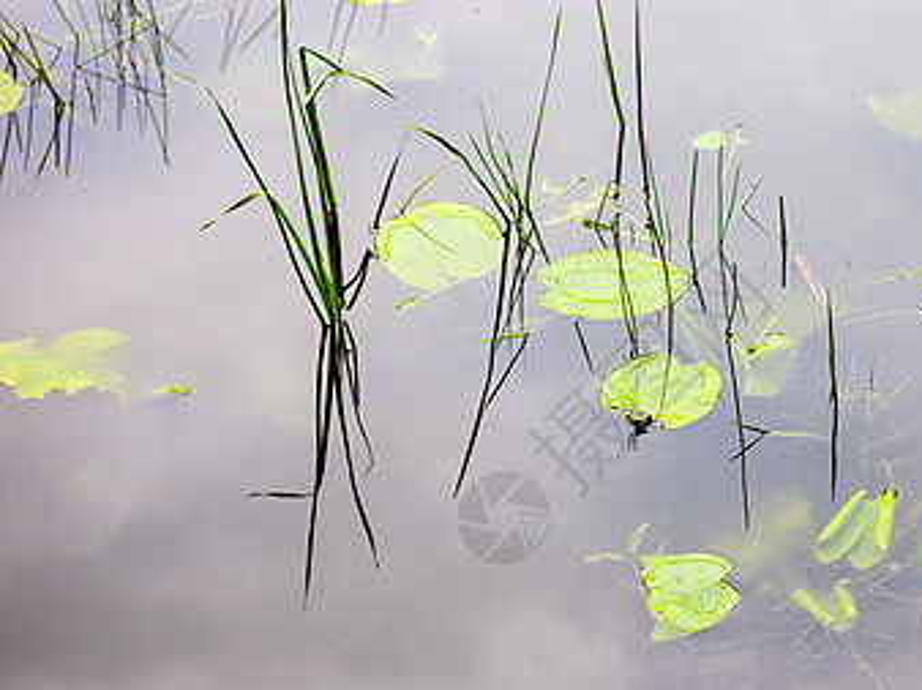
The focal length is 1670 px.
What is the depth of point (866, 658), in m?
1.893
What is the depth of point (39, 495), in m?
2.101
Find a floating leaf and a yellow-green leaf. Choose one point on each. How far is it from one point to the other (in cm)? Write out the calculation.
Floating leaf: at (609, 285), depth ~ 228.1 cm
Yellow-green leaf: at (661, 388), depth ~ 216.4 cm
Offset in the image plane ~ 15.8 cm
Depth offset = 228.1 - 216.4 = 11.7 cm
Total distance = sqrt(offset in the image plane**2 + depth offset**2) = sqrt(15.8**2 + 11.7**2) = 19.7 cm
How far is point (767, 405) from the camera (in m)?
2.129
